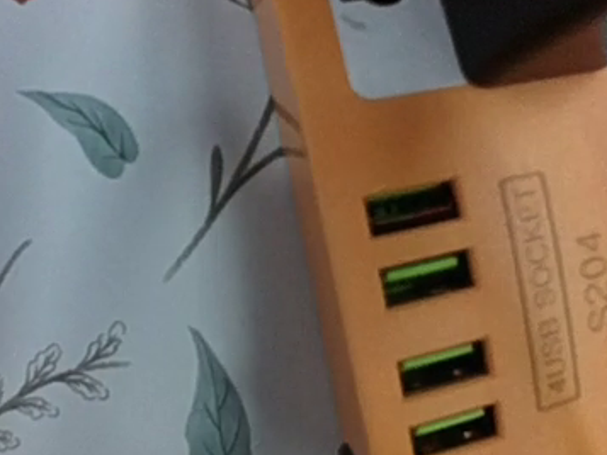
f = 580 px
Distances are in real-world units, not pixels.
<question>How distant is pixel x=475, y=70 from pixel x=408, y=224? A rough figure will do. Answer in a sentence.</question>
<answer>The vector from pixel x=408, y=224 to pixel x=475, y=70 has a length of 2 centimeters.</answer>
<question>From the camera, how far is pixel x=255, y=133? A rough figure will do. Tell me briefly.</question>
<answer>Measured from the camera, pixel x=255, y=133 is 10 centimeters away.</answer>
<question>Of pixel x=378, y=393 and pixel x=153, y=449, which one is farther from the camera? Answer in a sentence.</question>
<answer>Comparing how far pixel x=153, y=449 and pixel x=378, y=393 are from the camera, the farther is pixel x=153, y=449.</answer>
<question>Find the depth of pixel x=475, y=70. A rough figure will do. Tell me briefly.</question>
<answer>From the lens, pixel x=475, y=70 is about 7 centimeters away.</answer>
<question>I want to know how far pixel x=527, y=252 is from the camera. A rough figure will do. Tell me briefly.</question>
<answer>The camera is separated from pixel x=527, y=252 by 7 centimeters.</answer>
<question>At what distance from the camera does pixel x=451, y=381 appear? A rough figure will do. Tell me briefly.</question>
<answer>Along the camera's viewing axis, pixel x=451, y=381 is 7 centimeters out.</answer>
